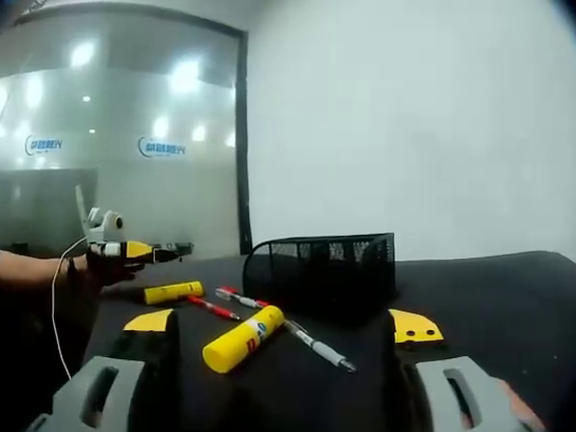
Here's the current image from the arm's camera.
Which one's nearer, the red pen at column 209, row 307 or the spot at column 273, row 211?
The red pen at column 209, row 307 is closest.
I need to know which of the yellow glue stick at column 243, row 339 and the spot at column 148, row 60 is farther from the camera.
The spot at column 148, row 60 is more distant.
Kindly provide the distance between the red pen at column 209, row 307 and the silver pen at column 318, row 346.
approx 19.8 centimeters
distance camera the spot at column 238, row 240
Somewhere near 113.0 centimeters.
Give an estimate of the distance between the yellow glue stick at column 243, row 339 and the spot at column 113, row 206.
They're about 92.1 centimeters apart.
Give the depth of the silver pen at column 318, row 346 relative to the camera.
Roughly 17.7 centimeters from the viewpoint.
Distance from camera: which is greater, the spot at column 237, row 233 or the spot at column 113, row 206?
the spot at column 237, row 233
